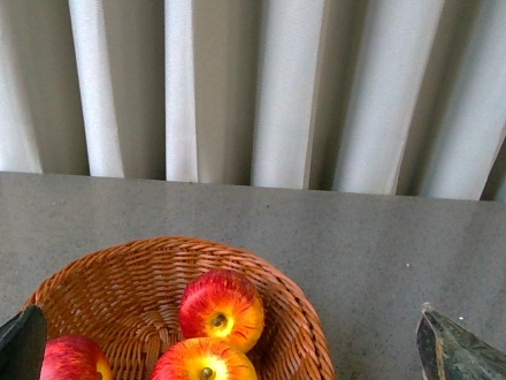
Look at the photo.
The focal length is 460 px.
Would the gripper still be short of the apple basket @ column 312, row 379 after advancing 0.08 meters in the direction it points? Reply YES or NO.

YES

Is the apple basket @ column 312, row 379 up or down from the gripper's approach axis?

down

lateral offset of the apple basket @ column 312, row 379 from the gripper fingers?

right 7.5 centimeters

